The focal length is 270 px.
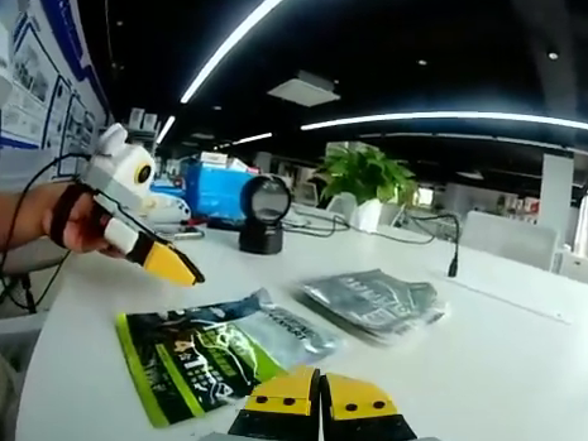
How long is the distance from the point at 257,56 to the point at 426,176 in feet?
13.118

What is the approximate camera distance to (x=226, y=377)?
14.6cm

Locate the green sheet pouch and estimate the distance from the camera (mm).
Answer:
(205, 354), 164 mm

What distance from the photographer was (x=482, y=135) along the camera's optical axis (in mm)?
3809

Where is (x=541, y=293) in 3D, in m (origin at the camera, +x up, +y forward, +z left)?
(-0.143, 0.359, -0.506)

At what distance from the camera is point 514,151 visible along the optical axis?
373.2 cm

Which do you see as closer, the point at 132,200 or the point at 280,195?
the point at 132,200

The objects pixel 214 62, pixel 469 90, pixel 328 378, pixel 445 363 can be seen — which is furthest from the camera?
pixel 214 62

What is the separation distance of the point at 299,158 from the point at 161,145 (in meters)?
3.392

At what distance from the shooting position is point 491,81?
91.35 inches

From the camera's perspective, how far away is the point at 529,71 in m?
1.742

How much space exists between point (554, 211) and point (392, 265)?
5.192m

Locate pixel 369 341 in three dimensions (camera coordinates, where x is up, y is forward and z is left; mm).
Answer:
(-105, 209, -64)

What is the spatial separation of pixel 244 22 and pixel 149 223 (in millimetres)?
2686

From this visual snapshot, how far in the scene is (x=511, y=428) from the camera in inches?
3.34

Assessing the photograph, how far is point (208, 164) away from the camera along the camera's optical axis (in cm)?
74.1

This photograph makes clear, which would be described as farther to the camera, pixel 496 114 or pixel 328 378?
pixel 496 114

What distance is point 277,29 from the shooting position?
2669mm
